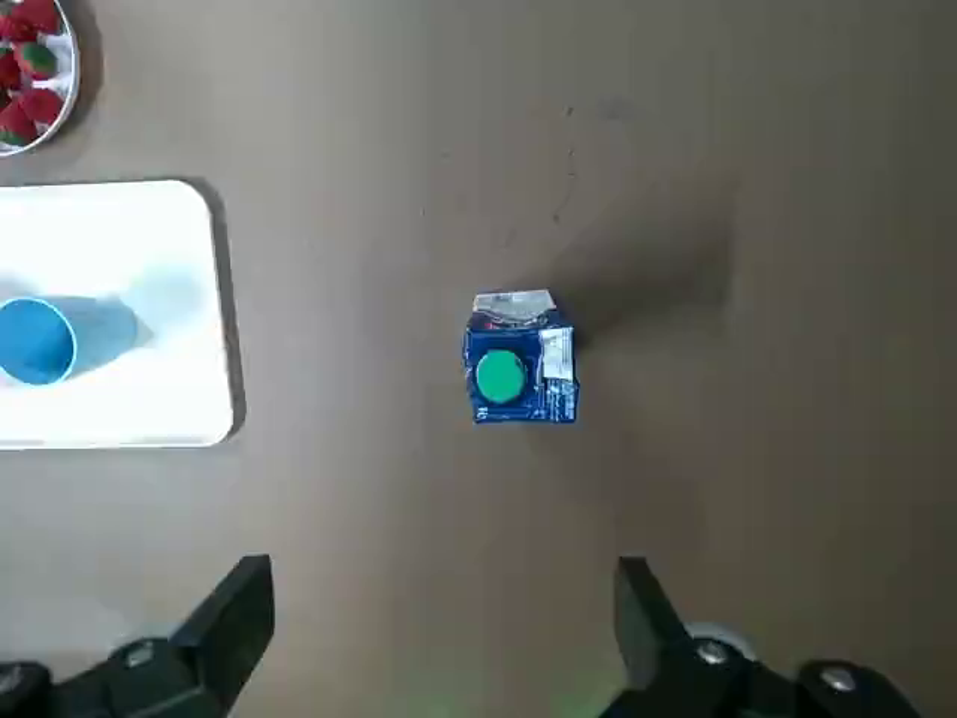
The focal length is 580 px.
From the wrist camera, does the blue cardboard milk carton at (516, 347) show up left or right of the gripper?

right

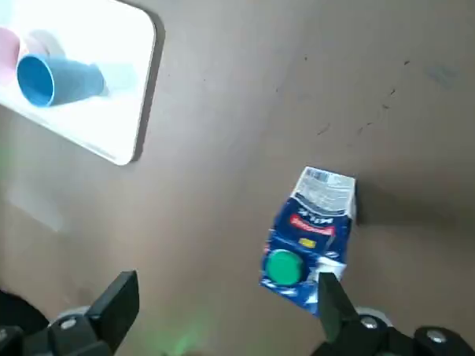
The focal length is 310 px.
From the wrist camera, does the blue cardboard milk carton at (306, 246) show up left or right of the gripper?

right

